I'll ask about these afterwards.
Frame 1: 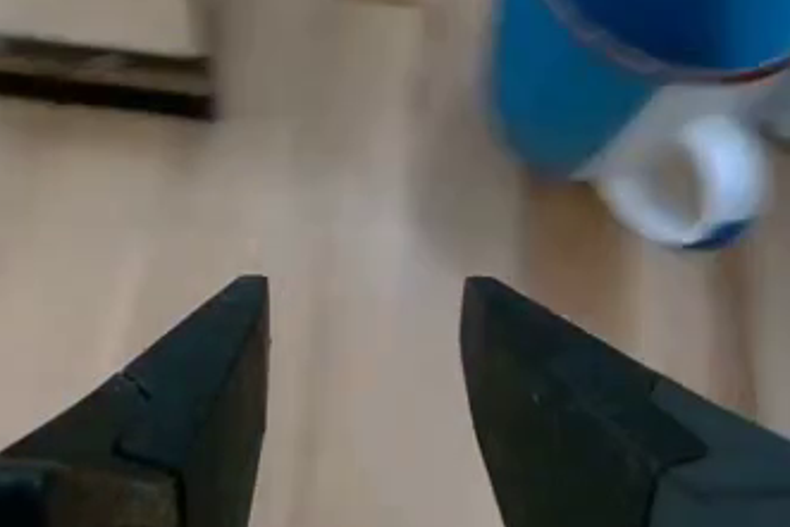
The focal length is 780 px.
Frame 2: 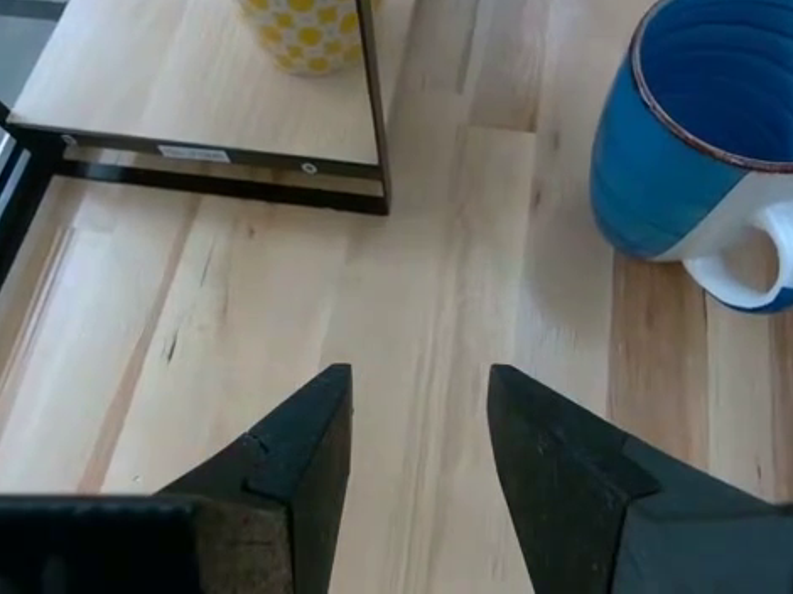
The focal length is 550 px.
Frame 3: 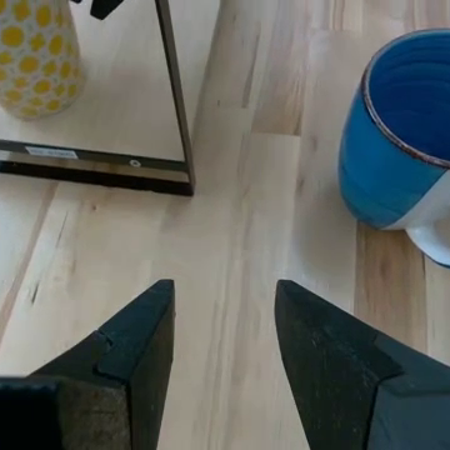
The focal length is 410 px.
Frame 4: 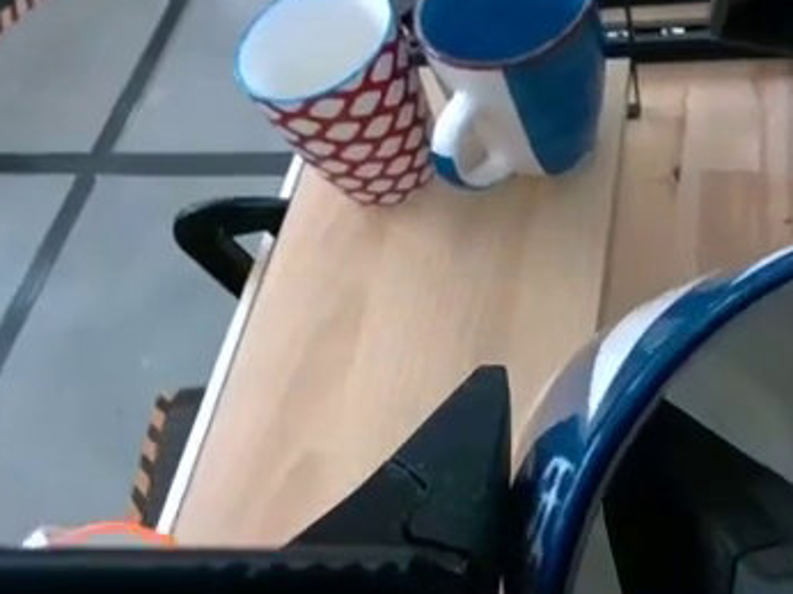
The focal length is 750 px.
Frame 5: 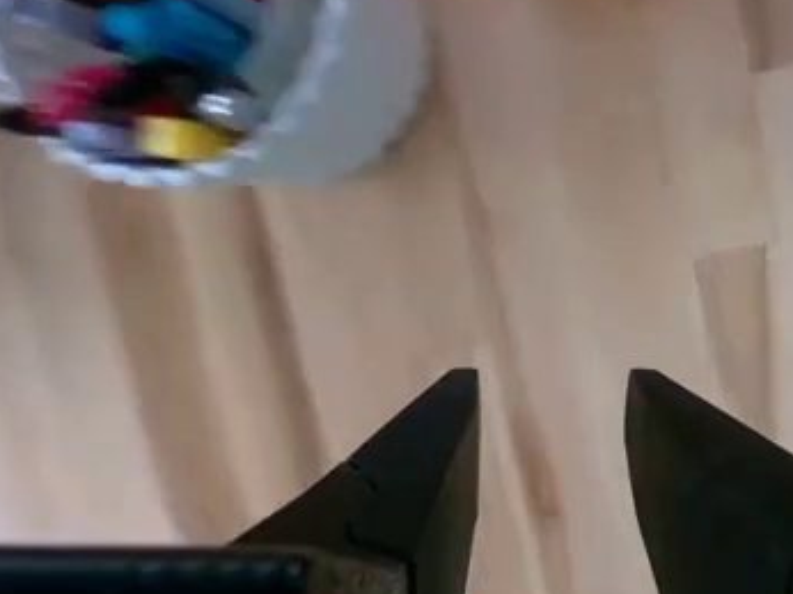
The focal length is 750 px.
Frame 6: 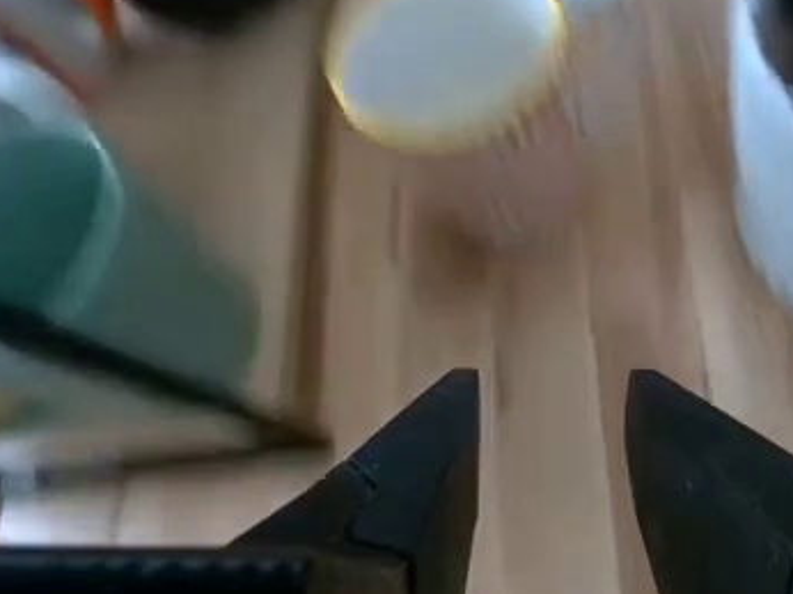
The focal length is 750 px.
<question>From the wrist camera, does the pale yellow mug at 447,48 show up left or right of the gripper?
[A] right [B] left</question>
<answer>[B]</answer>
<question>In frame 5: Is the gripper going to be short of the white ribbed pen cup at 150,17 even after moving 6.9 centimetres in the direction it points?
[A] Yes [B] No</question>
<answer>[A]</answer>
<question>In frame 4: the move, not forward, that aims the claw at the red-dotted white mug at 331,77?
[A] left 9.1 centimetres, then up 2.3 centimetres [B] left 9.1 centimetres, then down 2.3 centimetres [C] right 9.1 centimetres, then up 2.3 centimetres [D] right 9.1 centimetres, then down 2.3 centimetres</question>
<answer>[A]</answer>
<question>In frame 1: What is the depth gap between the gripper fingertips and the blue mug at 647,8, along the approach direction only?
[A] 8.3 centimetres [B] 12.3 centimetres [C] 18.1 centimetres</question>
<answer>[C]</answer>
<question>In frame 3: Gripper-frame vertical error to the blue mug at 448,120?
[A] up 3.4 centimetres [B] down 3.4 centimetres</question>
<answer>[A]</answer>
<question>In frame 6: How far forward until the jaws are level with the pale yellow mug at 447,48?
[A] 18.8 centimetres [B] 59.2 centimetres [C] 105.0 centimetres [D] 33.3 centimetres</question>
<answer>[A]</answer>
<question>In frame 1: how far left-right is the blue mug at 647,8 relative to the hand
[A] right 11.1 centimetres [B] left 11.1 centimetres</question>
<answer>[A]</answer>
